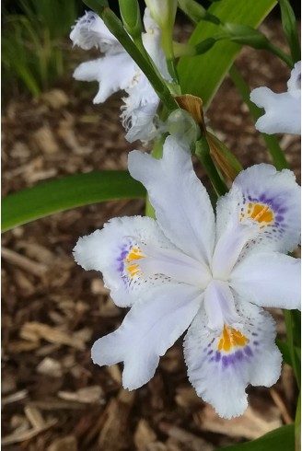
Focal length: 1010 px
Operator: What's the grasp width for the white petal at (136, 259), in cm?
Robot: 1.8 cm
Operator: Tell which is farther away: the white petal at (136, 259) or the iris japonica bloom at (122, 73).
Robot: the iris japonica bloom
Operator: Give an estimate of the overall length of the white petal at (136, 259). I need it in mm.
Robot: 27 mm
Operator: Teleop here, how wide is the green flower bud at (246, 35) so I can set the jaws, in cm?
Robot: 0.4 cm
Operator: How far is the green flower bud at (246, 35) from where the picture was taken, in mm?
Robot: 226 mm
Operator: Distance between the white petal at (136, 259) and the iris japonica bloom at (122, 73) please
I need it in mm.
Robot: 54 mm
